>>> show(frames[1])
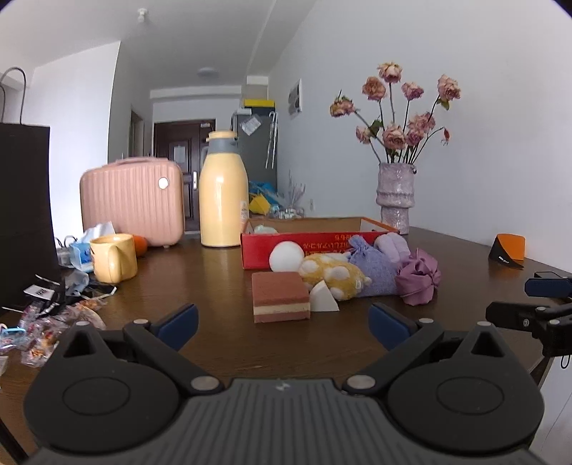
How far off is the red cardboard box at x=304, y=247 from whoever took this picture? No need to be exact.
0.51 m
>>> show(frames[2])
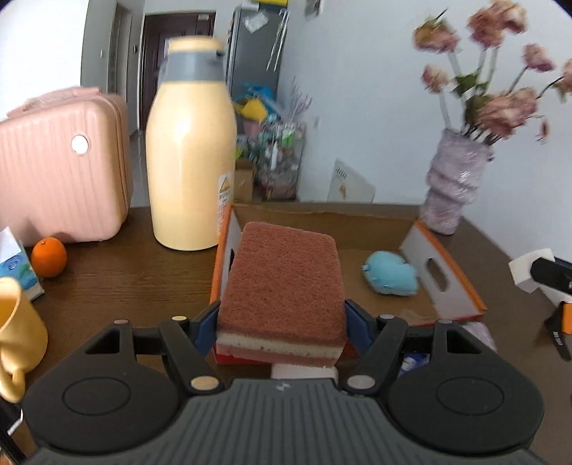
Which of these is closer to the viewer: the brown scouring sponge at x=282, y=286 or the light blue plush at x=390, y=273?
the brown scouring sponge
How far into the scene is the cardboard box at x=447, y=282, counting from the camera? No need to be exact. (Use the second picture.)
0.35 m
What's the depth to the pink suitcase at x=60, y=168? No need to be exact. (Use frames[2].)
0.27 m
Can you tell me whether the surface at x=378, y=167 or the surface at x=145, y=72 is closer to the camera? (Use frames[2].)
the surface at x=378, y=167
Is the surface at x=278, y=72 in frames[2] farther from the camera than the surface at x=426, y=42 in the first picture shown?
yes
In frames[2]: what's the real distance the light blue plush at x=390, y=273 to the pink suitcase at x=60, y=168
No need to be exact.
0.51 m
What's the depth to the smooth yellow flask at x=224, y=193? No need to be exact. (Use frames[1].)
0.68 m
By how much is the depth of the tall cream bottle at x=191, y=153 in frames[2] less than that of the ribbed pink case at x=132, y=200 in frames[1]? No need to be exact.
0.29 m
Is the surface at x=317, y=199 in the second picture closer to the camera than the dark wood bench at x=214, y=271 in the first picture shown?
no
